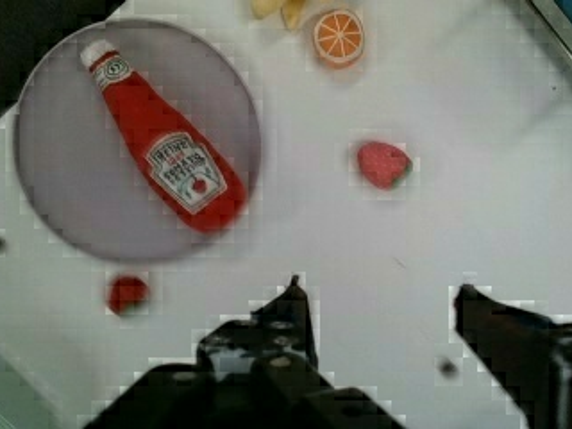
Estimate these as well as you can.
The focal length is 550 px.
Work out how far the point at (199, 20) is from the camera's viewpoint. About 55.7 cm
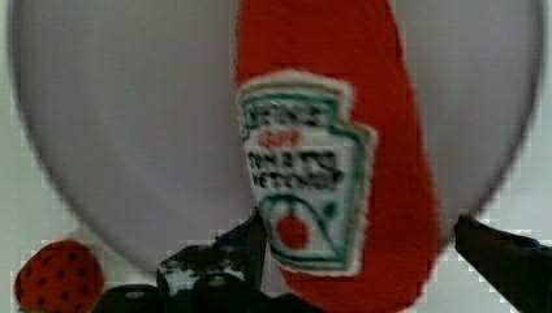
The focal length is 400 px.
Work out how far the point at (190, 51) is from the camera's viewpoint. About 19.0 cm
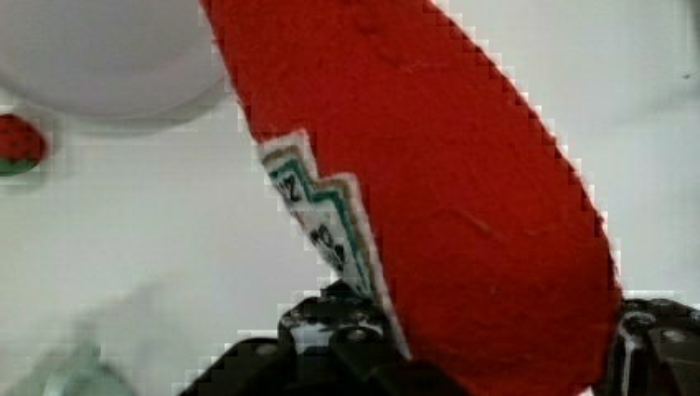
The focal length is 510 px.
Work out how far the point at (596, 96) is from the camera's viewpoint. About 37.0 cm
